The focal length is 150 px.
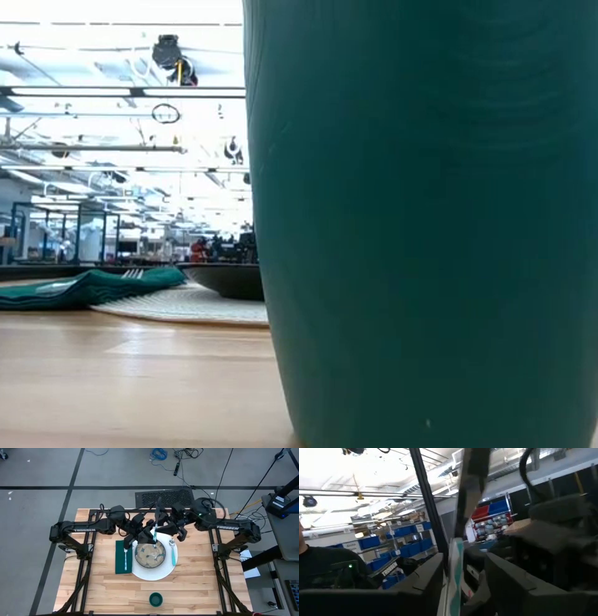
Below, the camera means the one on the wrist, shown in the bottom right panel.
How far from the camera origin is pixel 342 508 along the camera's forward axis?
13.051 ft

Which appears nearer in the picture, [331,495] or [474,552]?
[474,552]

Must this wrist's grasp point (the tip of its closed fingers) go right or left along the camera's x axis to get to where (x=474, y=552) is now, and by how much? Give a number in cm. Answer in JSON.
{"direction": "right", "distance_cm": 2.5}

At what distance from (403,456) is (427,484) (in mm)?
3125

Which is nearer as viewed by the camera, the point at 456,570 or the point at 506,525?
the point at 456,570

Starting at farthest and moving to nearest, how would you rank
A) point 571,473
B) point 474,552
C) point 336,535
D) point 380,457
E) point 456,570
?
point 571,473
point 336,535
point 380,457
point 474,552
point 456,570

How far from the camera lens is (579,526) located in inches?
6.70

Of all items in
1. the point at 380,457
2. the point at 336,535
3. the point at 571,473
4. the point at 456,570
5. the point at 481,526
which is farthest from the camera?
the point at 571,473

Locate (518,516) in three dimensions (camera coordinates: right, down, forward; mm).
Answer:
(1806, -446, 3912)

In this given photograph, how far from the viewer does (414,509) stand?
4.84m

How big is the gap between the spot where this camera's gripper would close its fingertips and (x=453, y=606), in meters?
0.04

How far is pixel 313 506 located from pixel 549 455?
239.69 inches

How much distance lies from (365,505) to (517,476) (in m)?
4.41

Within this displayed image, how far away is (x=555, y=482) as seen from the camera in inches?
148.92

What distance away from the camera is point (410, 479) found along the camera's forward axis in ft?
13.68

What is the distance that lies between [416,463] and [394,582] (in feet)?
11.14

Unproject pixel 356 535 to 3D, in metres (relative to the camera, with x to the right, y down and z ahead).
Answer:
(-2.200, 0.058, 3.573)

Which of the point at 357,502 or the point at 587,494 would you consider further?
the point at 357,502

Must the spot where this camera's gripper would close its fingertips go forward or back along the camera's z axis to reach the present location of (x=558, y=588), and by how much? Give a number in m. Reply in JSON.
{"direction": "back", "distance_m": 0.050}

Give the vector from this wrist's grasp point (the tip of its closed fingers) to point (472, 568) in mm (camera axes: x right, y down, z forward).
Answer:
(24, 34, 112)

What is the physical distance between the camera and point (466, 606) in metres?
0.14

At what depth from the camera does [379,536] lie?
3.48 m

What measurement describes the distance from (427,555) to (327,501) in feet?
9.40

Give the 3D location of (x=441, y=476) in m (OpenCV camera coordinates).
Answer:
(-0.226, -1.691, 4.565)

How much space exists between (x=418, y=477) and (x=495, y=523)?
2.31m

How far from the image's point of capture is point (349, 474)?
10.624 feet

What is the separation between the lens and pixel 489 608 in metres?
0.15
